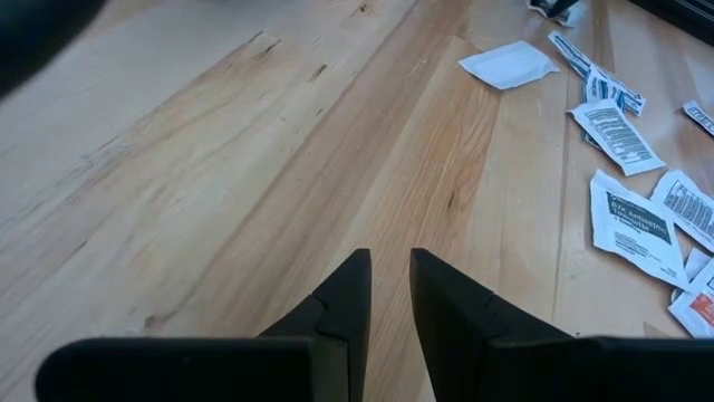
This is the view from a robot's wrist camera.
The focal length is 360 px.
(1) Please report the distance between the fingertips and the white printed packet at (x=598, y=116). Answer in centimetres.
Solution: approximately 22 centimeters
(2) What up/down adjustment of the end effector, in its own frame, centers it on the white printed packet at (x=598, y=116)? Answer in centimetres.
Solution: 3 centimeters up
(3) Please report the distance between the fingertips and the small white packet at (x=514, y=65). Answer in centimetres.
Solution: approximately 21 centimeters
